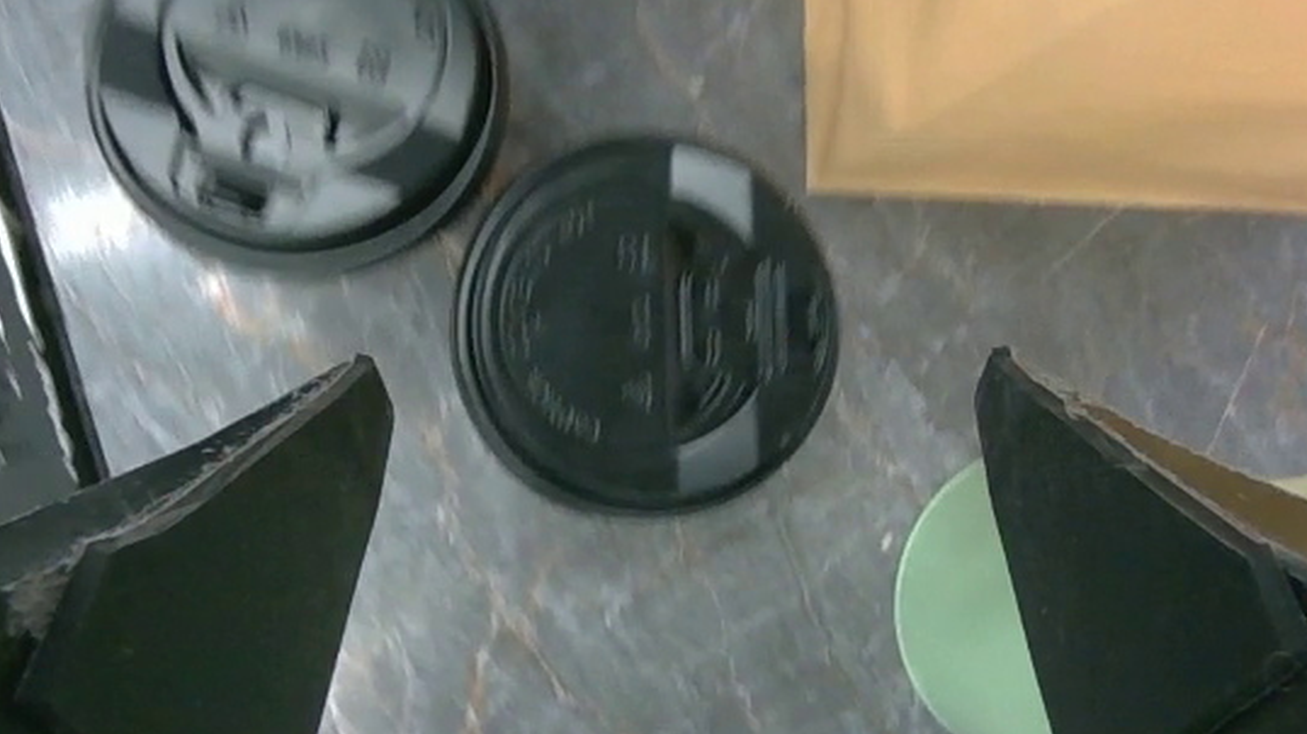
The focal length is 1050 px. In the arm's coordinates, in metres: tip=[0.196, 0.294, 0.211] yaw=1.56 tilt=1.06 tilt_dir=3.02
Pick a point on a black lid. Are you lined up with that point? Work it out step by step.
Black lid: at (642, 302)
Spot straight below the gripper: (608, 398)
Error right in the picture ≈ 0.007 m
Error up in the picture ≈ 0.021 m
Picture right, in the arm's axes = (cos(yaw), sin(yaw)) = (cos(1.56), sin(1.56)) = (0.011, 1.000)
Picture up, in the arm's axes = (-sin(yaw), cos(yaw)) = (-1.000, 0.011)
Move = error right * picture right + error up * picture up = 0.007 * (0.011, 1.000) + 0.021 * (-1.000, 0.011) = (-0.021, 0.007) m
New position = tip + move = (0.196, 0.294) + (-0.021, 0.007) = (0.175, 0.301) m
Distance to move = sqrt((-0.021)^2 + 0.007^2) = 0.022 m
Lined up (within 0.02 m)? 0.022 >= 0.02, so no
